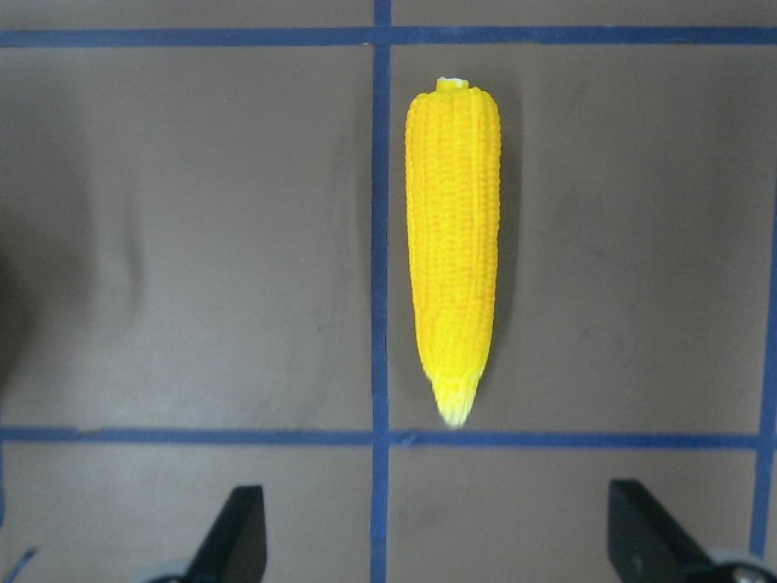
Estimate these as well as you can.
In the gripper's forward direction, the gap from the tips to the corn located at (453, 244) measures 13 cm.
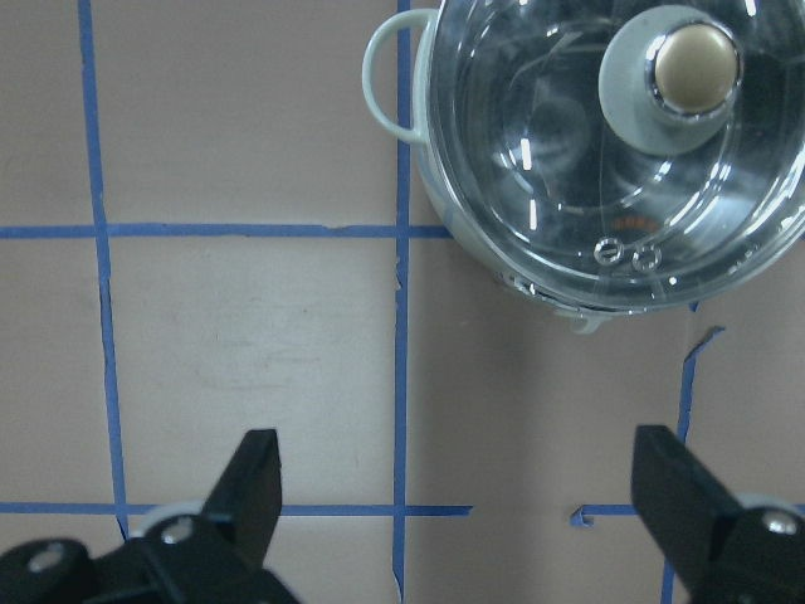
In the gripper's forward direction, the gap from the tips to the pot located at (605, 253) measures 19 cm.
